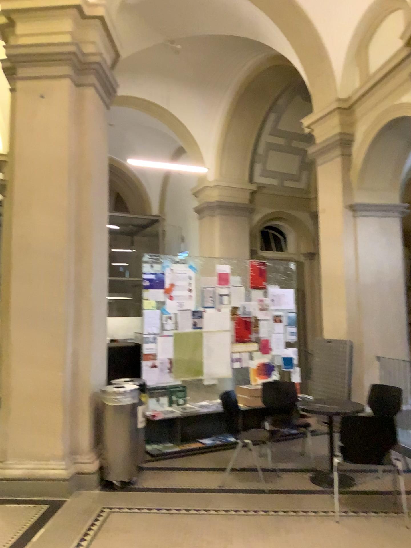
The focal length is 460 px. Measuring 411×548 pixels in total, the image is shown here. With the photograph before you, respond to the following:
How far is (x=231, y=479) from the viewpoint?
171 inches

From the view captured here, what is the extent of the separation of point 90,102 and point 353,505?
180 inches

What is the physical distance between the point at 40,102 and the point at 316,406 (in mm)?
3992

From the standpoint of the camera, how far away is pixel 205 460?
15.9ft

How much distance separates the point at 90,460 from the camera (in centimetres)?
439

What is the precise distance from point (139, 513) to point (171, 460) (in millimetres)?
1175

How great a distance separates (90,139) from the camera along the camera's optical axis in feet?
15.5

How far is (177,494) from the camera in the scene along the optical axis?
4066 millimetres

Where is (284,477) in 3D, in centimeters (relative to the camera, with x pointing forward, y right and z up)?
(436, 75, -196)

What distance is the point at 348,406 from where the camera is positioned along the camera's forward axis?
4246 mm

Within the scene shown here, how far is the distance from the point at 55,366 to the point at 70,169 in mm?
1903

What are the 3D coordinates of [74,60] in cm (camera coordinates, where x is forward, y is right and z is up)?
(459, -132, 214)

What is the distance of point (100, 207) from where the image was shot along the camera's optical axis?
16.0 ft

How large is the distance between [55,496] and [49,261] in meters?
2.11

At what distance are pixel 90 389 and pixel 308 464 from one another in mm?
2331

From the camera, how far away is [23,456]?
13.8 feet

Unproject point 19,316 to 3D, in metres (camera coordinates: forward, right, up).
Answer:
(4.32, -1.77, -0.42)

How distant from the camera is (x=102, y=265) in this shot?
4910 mm
